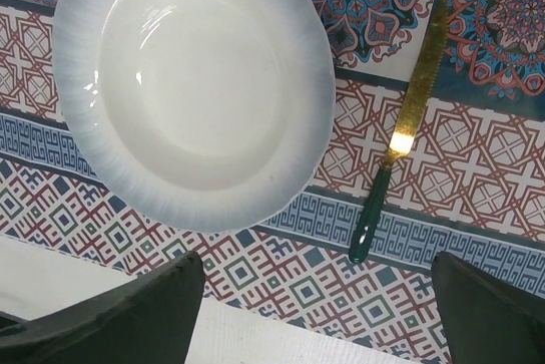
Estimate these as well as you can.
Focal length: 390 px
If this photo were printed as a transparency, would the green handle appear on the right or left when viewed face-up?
right
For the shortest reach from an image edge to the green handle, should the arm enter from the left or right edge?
right
